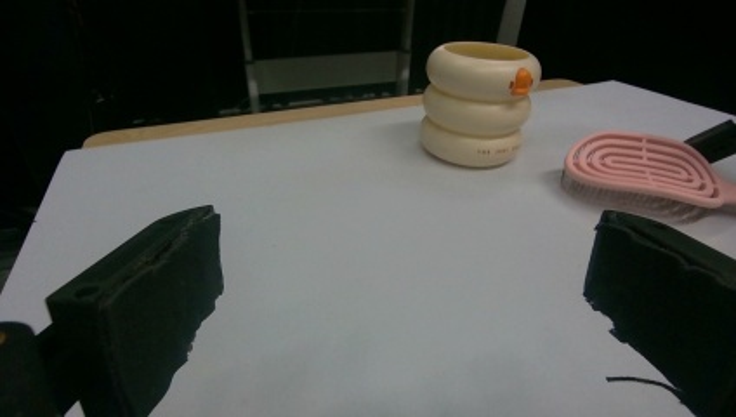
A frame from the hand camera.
Operator: Say the depth of the spot at pixel (x=441, y=398). (Unit: m)
Robot: ~0.175 m
Operator: Say the depth of the spot at pixel (x=59, y=49). (Unit: m)
Robot: ~1.094 m
Operator: Say the depth of the spot at pixel (x=401, y=164). (Unit: m)
Robot: ~0.369 m
Operator: Say the depth of the spot at pixel (x=526, y=68). (Unit: m)
Robot: ~0.317 m
Operator: Say the depth of the spot at pixel (x=669, y=252). (Unit: m)
Robot: ~0.069 m
